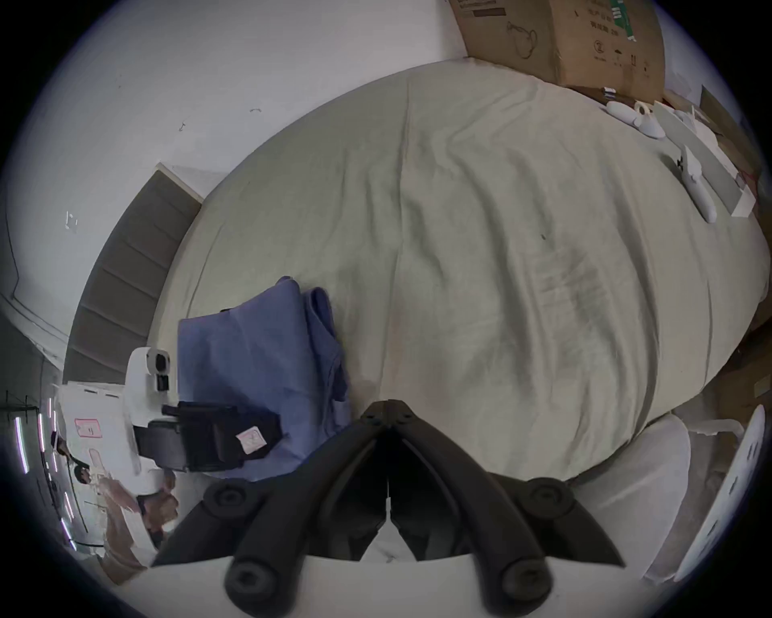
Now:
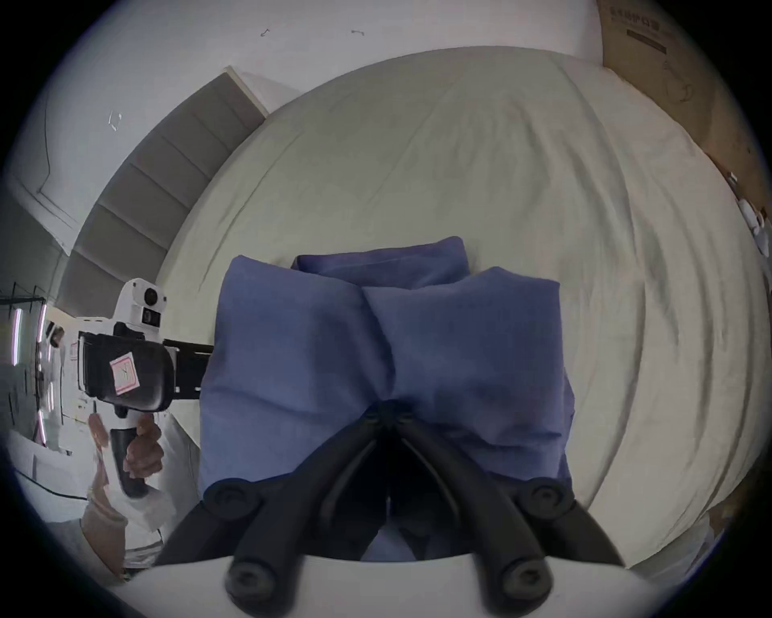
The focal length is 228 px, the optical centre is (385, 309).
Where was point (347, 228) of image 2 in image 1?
[249, 284]
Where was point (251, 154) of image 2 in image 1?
[196, 241]
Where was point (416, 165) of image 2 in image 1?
[280, 231]
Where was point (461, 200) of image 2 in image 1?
[298, 247]
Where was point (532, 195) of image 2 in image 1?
[334, 225]
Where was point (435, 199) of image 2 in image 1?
[287, 251]
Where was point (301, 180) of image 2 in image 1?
[227, 259]
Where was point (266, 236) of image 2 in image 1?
[213, 302]
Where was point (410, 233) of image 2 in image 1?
[275, 276]
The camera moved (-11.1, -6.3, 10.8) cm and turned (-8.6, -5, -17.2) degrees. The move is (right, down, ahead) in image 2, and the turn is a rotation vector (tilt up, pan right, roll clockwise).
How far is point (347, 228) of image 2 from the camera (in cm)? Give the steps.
Same point in image 1: (249, 284)
Lens distortion: too large to triangulate
Estimated depth: about 18.4 cm
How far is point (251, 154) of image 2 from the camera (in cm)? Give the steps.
Same point in image 1: (196, 241)
Lens distortion: too large to triangulate
Estimated depth: about 44.2 cm
